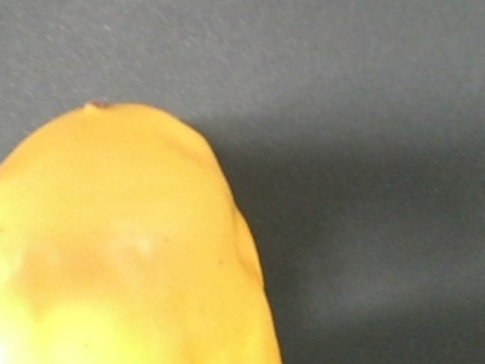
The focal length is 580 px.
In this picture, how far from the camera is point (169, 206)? 10.1 cm
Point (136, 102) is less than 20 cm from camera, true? yes
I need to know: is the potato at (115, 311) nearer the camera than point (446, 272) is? yes
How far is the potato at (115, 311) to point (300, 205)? 7.5 cm
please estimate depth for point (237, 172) 15.5 cm
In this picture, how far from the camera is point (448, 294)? 15.8 cm
